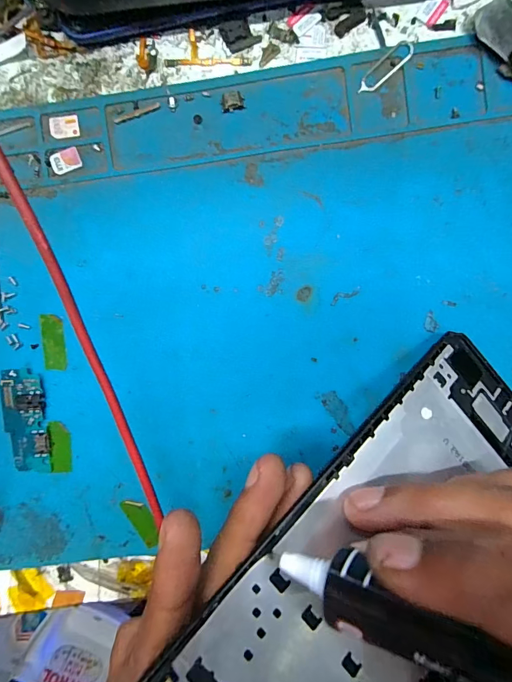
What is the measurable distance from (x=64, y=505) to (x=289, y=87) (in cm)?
20.5

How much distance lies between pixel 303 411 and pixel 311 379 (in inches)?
0.57

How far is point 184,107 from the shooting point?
0.15 m

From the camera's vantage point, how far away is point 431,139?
146 mm

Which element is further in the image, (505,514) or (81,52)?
(81,52)

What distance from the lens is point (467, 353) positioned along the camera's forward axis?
0.15 m

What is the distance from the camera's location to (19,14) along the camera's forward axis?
15.2 cm

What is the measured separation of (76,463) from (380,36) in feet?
0.73

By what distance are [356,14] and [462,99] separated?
0.181ft

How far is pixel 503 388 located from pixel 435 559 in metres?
0.10

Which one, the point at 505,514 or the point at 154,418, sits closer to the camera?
the point at 505,514

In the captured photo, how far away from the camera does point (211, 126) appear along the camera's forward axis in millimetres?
152

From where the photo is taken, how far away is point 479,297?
0.15m

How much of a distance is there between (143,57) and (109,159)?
0.146ft

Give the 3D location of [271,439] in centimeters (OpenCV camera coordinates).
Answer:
(0.7, 4.2, 16.1)

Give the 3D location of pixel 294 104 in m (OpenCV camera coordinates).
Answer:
(0.016, -0.098, 0.149)

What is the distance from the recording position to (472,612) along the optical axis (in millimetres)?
72

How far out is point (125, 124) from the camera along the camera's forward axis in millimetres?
155

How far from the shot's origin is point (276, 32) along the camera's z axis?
0.15 metres

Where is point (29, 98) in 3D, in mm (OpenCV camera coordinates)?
(-97, -104, 158)
